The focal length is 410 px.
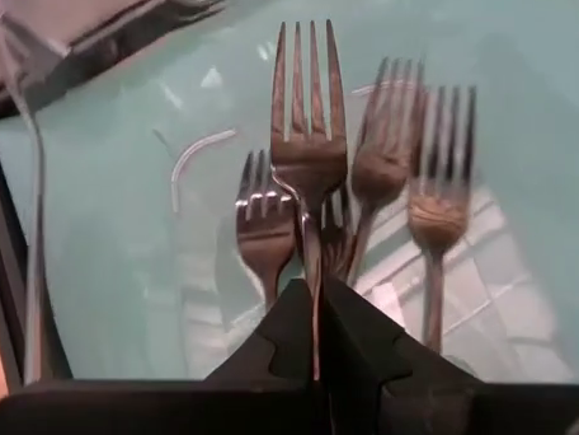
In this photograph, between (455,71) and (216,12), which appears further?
(216,12)

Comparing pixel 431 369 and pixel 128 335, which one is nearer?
pixel 431 369

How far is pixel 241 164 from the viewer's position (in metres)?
0.216

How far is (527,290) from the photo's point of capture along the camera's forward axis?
172 millimetres

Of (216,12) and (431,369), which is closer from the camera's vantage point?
(431,369)

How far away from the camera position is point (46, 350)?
0.191 meters

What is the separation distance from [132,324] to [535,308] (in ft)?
0.583

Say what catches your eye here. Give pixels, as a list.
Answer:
- dark fork (307, 131)

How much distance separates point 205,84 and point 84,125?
0.079 metres

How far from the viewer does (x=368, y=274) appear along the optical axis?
0.602 ft

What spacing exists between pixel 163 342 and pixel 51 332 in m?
0.060

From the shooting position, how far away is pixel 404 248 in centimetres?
18.6

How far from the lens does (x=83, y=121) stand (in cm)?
25.0

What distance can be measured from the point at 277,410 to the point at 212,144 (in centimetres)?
20.3

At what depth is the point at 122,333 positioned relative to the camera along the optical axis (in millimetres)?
193

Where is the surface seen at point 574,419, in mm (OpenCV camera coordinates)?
(25, 17, 36)

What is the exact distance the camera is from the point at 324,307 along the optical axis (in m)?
0.089

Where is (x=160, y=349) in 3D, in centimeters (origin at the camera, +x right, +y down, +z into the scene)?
(-6.0, 6.1, 18.7)
